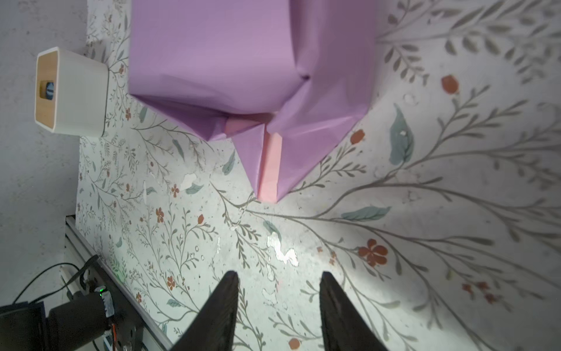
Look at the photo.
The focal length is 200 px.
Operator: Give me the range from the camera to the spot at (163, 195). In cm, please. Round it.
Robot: approx. 25 cm
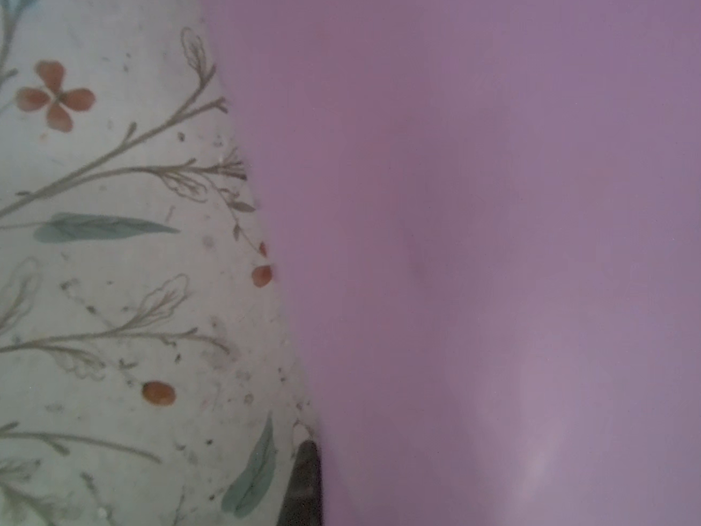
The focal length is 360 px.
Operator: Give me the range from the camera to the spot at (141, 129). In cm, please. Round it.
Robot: approx. 8 cm
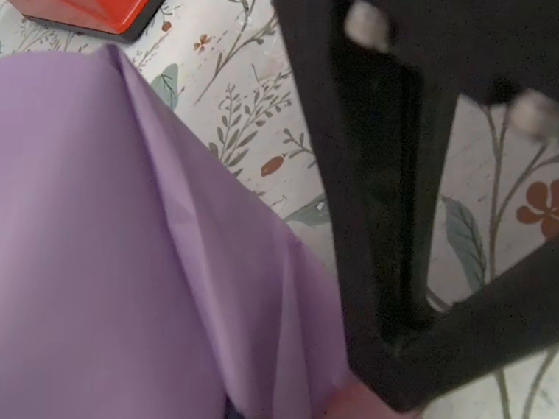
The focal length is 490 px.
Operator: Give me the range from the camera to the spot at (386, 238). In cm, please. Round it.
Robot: approx. 8 cm
